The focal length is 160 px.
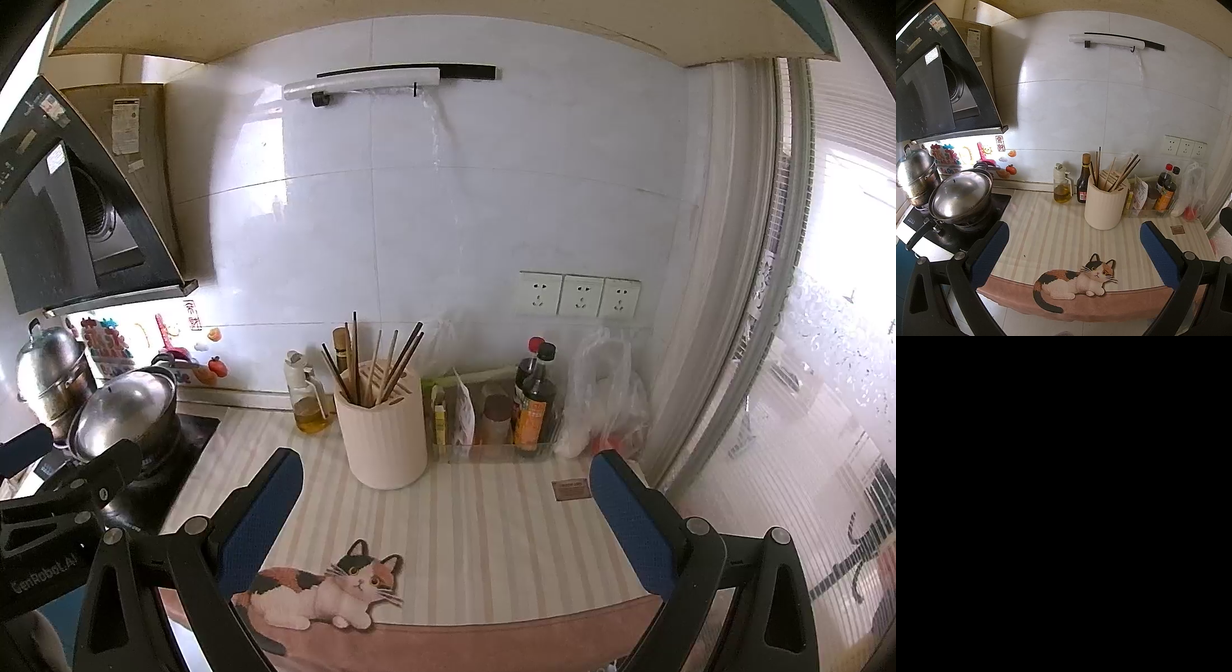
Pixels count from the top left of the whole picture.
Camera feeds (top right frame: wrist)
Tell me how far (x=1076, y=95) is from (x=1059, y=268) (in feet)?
1.993

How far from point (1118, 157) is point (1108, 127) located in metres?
0.142

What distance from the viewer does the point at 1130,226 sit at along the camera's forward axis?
0.591 m

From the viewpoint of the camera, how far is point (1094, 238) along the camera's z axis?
0.558 m

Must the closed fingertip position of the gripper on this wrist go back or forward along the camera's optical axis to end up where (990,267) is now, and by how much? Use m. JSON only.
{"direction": "back", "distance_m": 0.049}

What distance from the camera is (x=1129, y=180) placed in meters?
0.648

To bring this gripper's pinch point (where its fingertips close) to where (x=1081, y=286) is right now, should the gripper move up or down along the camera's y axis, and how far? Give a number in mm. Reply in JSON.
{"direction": "down", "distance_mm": 331}

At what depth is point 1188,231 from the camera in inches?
20.26

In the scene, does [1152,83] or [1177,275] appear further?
[1152,83]

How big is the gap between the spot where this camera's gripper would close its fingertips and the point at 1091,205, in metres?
0.437

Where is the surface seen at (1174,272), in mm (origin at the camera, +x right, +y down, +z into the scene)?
(59, 56, 56)

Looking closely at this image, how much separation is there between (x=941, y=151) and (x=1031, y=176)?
1.998ft

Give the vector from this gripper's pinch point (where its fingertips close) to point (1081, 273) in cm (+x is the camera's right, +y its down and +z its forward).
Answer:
(4.7, 30.5, 31.1)

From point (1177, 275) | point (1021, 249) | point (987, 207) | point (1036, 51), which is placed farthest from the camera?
point (987, 207)

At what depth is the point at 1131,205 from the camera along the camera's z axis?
24.81 inches

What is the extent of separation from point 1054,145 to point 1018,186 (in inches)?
12.18

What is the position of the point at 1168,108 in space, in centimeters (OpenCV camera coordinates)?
(39.9, -23.8, 49.4)

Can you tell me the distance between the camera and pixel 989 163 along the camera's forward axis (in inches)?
29.86

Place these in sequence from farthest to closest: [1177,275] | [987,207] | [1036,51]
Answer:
[987,207]
[1036,51]
[1177,275]

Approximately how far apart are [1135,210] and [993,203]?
65.8 centimetres

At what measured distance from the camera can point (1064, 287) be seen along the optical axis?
39.8 cm

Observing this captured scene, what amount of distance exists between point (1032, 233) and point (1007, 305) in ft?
1.000

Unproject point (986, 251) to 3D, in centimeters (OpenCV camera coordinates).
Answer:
(-4.8, 4.9, 7.8)

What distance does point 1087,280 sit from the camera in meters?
0.418

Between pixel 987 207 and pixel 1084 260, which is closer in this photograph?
pixel 1084 260

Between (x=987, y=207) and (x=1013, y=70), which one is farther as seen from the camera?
(x=987, y=207)

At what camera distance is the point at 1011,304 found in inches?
13.45
